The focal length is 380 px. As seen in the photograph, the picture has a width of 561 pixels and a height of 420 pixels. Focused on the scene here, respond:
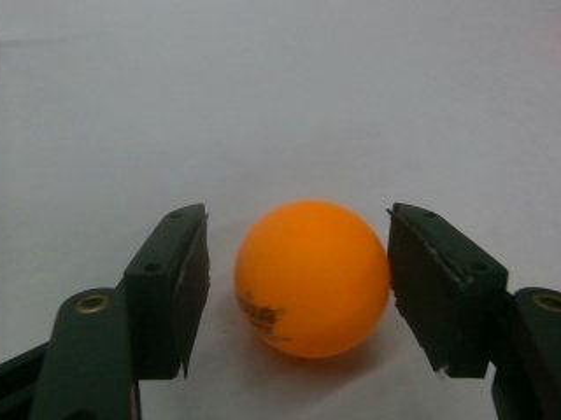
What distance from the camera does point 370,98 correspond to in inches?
7.23

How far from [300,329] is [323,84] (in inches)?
5.43

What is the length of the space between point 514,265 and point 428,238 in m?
0.07

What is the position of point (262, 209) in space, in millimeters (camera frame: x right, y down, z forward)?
(-7, 0, 138)

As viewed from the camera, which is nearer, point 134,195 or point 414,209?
point 414,209

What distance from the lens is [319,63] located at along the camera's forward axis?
199mm

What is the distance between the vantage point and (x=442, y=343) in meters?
0.07

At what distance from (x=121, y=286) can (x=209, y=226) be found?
6.5cm

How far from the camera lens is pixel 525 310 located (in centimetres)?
6.4

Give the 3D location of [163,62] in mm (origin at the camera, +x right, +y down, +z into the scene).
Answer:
(-59, -75, 189)

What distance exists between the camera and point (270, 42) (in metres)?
0.21

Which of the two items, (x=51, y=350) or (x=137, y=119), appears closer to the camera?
(x=51, y=350)

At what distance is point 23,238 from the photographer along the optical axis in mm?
122

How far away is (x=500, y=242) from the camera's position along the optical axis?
13.9 cm

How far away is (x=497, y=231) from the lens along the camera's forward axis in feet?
0.46

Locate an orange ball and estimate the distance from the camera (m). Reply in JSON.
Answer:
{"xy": [312, 279], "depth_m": 0.079}

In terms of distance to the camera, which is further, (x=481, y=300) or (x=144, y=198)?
(x=144, y=198)

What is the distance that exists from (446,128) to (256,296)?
5.31 inches
